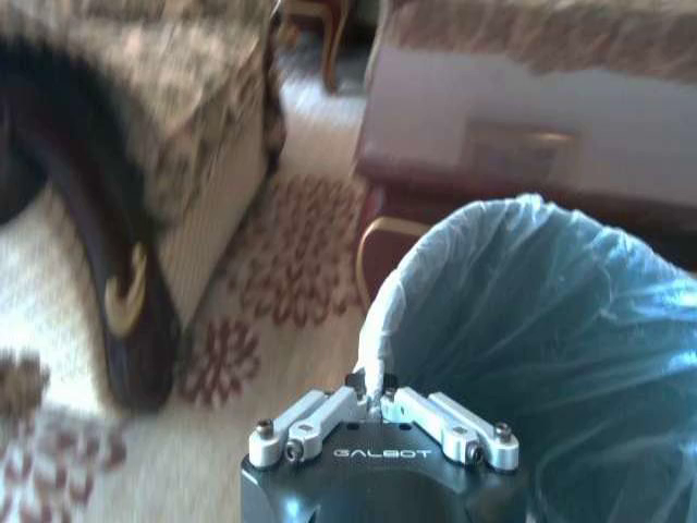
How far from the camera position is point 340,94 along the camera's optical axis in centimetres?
174.0

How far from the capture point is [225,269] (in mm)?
1027

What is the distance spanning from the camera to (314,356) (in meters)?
0.908

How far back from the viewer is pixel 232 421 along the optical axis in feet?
2.584

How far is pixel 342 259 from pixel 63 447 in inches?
29.17

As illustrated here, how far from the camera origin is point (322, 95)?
1.746 metres

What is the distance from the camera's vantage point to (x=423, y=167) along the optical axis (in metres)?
0.522

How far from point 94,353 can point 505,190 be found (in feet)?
2.231

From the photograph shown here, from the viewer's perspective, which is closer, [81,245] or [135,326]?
[81,245]

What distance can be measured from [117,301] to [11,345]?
11.01 inches

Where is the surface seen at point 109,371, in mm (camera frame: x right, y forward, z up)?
(-428, 617, -141)

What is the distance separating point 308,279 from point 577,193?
0.717 m

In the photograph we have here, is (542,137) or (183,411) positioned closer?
(542,137)

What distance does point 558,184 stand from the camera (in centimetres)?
48.7

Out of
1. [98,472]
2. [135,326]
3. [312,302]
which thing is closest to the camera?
[135,326]

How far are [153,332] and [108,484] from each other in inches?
10.06

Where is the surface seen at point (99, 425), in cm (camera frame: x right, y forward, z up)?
(-54.8, 75.9, -26.2)

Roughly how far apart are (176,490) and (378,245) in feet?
1.763

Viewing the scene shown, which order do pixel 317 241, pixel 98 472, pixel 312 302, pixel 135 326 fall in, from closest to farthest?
pixel 135 326, pixel 98 472, pixel 312 302, pixel 317 241

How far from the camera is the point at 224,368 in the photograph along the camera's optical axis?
857 mm

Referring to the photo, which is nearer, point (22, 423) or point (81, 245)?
point (81, 245)

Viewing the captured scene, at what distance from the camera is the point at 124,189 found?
0.501 metres

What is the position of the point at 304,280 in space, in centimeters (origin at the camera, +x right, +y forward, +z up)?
(-14.3, 103.9, -3.7)
